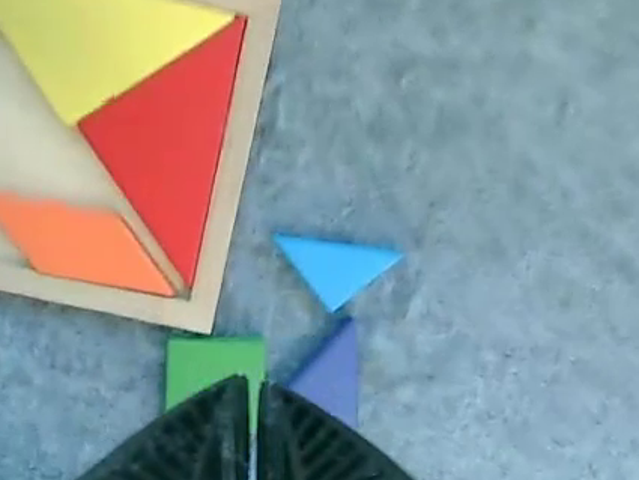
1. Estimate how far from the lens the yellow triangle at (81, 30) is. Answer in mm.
~227 mm
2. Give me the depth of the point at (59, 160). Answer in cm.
~23.6 cm
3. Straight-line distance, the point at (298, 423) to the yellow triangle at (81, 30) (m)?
~0.169 m
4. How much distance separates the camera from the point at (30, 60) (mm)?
~226 mm
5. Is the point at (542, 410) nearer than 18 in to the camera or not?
yep
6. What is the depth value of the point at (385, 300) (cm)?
~25.3 cm
